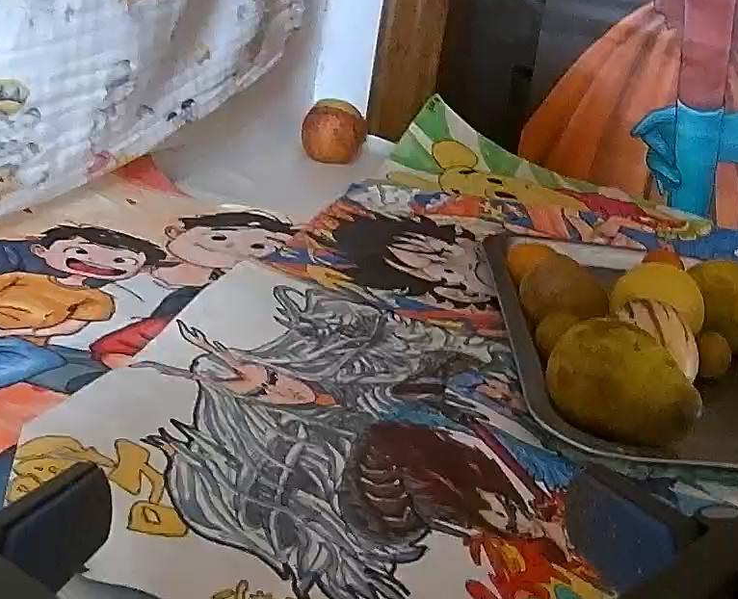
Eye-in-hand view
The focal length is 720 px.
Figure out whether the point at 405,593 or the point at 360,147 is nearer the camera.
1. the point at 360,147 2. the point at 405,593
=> 2
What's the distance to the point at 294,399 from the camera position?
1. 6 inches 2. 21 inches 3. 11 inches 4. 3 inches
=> 3
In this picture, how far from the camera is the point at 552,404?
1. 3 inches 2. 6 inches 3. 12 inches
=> 3
